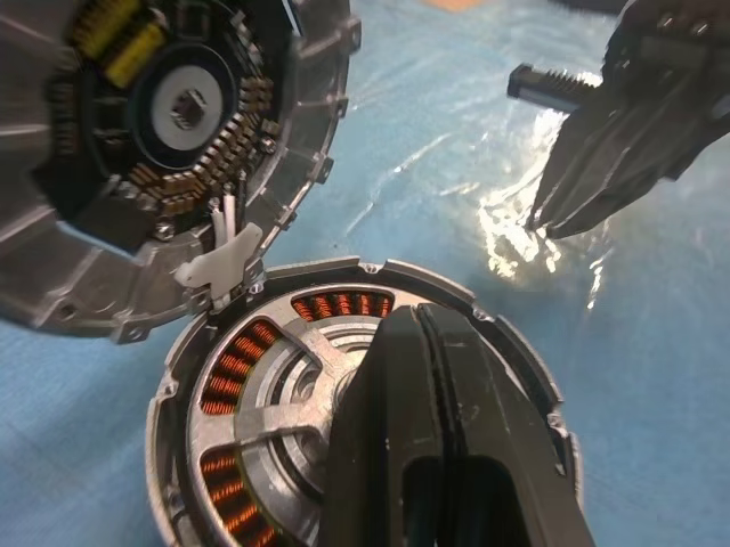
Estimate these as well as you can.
Query: I'd like the distance from the camera to pixel x=285, y=152.
Result: Around 11.2 centimeters.
Query: Where along the depth axis is pixel x=49, y=332, counting from the camera?
Result: Around 7.5 centimeters.
Query: Find which of pixel x=445, y=383 and pixel x=156, y=285 lies farther from the camera.
Result: Pixel x=156, y=285.
Query: distance from pixel x=207, y=177 to pixel x=156, y=285?
Result: Around 2.7 centimeters.
Query: distance from pixel x=285, y=152 to pixel x=445, y=383?
Result: Around 7.2 centimeters.
Query: Report the point-to-point distance between pixel x=353, y=337 and pixel x=178, y=462.
Result: Around 4.9 centimeters.
Query: Checking: how far is pixel x=353, y=337 from my camera right now?
Result: Around 11.8 centimeters.
